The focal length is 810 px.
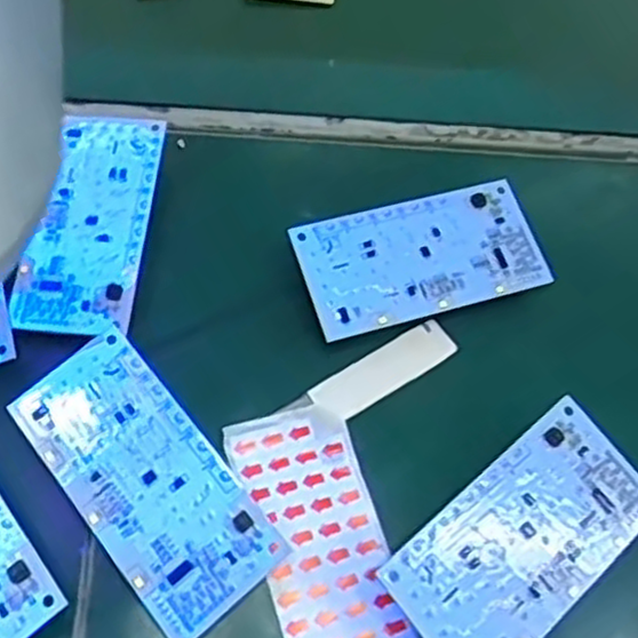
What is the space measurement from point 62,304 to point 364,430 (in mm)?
143

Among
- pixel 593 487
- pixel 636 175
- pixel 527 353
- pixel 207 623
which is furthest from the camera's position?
pixel 636 175

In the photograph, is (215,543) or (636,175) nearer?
(215,543)

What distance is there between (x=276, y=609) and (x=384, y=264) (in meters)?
0.152

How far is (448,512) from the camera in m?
0.335

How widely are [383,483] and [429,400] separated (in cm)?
4.4

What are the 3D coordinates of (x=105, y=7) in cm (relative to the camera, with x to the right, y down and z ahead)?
(-12.4, -18.2, 44.8)

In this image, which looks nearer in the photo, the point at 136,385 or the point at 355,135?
the point at 136,385

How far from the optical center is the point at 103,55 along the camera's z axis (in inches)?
17.79

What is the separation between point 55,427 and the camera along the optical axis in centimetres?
32.6

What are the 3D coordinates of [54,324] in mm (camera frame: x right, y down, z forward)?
(-115, 3, 346)

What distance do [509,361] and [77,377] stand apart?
0.646 feet

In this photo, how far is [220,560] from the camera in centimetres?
31.9

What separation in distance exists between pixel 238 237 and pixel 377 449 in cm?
15.3

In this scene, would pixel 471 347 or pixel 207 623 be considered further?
pixel 471 347

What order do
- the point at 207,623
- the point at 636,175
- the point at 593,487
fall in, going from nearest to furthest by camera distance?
the point at 207,623, the point at 593,487, the point at 636,175

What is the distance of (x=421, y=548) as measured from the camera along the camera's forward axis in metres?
0.327

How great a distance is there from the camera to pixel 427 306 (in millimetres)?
378

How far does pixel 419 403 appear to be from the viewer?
37.9cm

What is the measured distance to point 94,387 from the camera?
0.332 metres

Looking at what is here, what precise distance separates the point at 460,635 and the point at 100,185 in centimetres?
23.9

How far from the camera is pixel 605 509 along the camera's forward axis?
1.163ft

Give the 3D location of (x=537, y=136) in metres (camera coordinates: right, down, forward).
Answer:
(0.116, -0.098, 0.443)
